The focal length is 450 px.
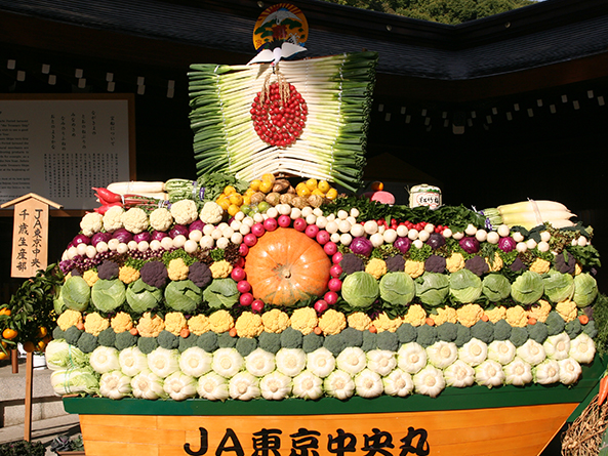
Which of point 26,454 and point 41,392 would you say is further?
point 41,392

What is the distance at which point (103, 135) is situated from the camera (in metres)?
5.51

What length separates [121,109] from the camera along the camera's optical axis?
5494 millimetres

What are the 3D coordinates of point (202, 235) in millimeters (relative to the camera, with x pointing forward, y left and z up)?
(3056, 692, -49)

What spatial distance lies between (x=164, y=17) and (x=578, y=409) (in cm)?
537

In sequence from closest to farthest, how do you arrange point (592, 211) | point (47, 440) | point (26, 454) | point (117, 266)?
point (117, 266) < point (26, 454) < point (47, 440) < point (592, 211)

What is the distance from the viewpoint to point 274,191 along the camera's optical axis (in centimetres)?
328

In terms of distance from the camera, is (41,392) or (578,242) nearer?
(578,242)

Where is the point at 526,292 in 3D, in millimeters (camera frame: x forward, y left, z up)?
(3164, -1578, -458)

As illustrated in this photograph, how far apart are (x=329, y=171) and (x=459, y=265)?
3.84 feet

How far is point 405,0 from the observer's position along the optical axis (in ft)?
81.4

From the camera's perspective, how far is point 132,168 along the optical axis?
5.55 m

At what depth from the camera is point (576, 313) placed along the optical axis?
10.7 ft

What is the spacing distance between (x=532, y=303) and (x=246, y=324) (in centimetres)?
205

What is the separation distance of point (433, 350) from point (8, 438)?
457 centimetres

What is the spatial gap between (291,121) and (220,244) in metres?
1.12

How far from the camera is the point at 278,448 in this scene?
2984mm

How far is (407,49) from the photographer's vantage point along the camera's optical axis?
6.01 m

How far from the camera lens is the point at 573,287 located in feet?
10.6

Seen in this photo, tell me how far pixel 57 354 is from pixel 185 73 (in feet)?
10.7

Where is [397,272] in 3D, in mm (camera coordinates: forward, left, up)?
(3064, -640, -302)

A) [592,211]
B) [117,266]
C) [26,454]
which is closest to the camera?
[117,266]
